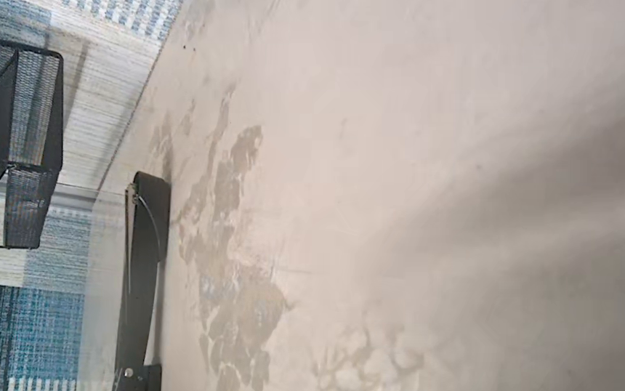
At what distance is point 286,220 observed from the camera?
21.0 centimetres

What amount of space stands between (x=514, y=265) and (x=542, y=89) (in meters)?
0.04

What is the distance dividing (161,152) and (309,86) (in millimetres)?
242

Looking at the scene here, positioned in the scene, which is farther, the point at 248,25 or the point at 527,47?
the point at 248,25

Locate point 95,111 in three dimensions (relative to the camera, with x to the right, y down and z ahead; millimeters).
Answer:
(-289, -102, 627)

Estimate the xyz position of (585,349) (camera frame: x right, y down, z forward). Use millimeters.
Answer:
(52, 29, 102)

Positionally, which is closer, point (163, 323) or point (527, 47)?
point (527, 47)

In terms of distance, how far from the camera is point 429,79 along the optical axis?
15.4 centimetres

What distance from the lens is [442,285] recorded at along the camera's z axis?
0.441ft

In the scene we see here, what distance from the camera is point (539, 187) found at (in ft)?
0.39

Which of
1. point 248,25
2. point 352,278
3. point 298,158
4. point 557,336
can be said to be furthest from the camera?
point 248,25

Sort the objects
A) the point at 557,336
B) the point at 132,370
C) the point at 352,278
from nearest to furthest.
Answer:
the point at 557,336
the point at 352,278
the point at 132,370

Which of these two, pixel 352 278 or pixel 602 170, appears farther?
pixel 352 278

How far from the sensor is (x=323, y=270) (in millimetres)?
181

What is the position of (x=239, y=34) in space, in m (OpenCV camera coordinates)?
(-0.045, -0.086, 0.296)

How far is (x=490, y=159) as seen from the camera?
131 mm

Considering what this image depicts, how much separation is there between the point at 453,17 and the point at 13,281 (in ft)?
2.73

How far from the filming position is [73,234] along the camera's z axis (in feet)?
2.74

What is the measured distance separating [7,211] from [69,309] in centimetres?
31.2

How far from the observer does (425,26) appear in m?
0.16

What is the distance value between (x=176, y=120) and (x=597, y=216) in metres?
0.33

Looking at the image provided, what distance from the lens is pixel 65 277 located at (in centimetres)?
80.2

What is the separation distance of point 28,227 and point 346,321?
59.2 centimetres
